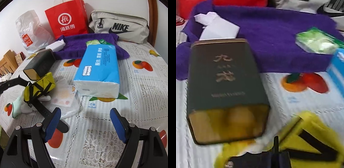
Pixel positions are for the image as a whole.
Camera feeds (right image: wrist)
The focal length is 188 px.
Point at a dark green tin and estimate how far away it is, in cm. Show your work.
Location: (225, 87)
Endpoints: (186, 94), (264, 88)
Span in the image = √((264 − 186)² + (94 − 88)²) = 78 px
True span ≈ 7.7 cm
Distance = focal length × true span / span in the image = 188 × 7.7 / 78 = 18.6 cm
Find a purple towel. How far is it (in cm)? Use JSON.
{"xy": [277, 35], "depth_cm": 38.8}
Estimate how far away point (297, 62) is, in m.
0.301
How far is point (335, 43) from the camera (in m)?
0.379
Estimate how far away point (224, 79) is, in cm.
18.1
